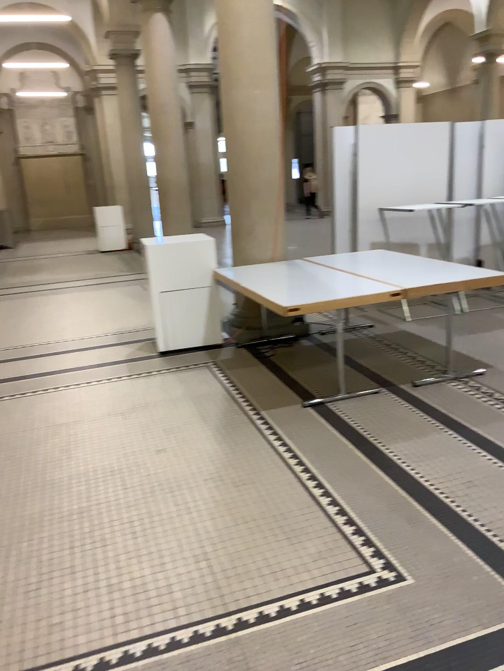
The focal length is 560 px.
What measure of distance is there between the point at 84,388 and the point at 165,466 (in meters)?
1.50

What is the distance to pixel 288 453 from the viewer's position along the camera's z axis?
3.11m

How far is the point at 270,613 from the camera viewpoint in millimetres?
2002

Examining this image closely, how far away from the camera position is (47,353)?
4945mm

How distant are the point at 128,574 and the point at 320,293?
2057mm

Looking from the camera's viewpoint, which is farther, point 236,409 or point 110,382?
point 110,382

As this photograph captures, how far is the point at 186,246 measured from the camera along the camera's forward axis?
4910mm

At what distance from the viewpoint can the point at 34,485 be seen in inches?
116

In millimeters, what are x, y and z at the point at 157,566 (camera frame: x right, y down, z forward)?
(-381, 973, 2281)

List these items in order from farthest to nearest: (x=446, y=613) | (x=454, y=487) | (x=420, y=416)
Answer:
(x=420, y=416) → (x=454, y=487) → (x=446, y=613)

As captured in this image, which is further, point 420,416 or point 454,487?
point 420,416

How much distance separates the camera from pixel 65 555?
238 cm

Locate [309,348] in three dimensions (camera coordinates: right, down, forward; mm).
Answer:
(507, 176, 4809)

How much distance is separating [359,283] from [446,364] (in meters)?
1.04

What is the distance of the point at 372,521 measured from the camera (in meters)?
2.46

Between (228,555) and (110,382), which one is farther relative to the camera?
(110,382)

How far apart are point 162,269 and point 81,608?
10.5 ft

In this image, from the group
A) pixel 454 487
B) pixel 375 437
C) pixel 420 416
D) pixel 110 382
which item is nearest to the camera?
pixel 454 487

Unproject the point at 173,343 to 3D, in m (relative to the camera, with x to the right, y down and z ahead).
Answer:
(-0.68, 0.13, 4.88)

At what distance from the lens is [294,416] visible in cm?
357

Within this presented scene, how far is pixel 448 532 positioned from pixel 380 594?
488mm

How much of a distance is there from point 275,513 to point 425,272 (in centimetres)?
239

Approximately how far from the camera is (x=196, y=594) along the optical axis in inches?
83.2
